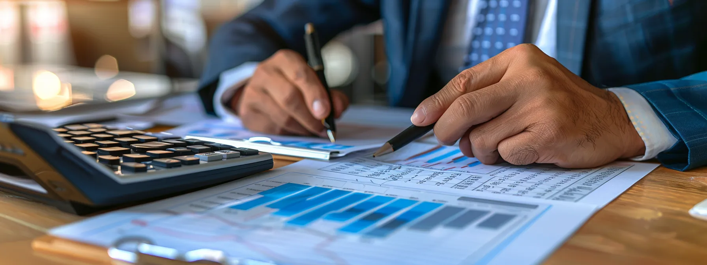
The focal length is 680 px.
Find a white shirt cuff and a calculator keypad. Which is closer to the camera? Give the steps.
White shirt cuff: at (645, 123), depth ~ 54.5 cm
Calculator keypad: at (144, 149), depth ~ 45.5 cm
Depths: 45.5 < 54.5
Answer: calculator keypad
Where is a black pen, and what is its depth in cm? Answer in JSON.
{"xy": [320, 74], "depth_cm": 67.6}
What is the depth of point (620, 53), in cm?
76.4
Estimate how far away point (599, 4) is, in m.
0.758
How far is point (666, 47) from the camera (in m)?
0.746
